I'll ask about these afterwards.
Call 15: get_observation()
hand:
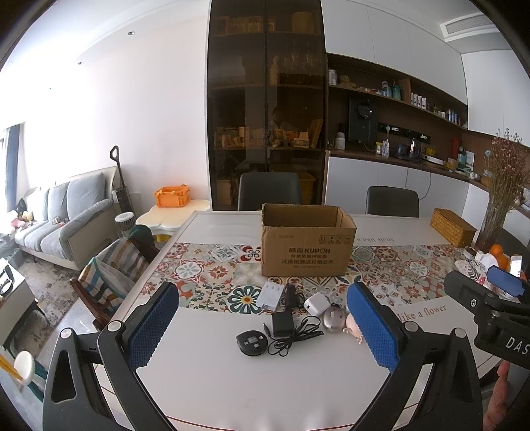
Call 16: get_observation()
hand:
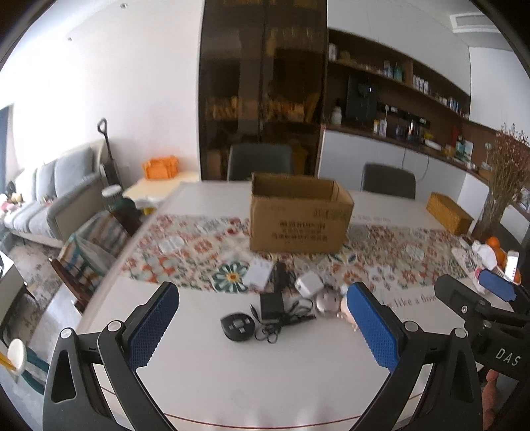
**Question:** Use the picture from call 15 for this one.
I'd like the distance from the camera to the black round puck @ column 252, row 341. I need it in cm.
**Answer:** Approx. 32.6 cm.

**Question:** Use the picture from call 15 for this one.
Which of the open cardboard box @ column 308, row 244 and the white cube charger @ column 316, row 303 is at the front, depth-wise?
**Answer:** The white cube charger.

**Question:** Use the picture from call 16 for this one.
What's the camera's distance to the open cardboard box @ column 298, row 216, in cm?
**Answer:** Approx. 43.4 cm.

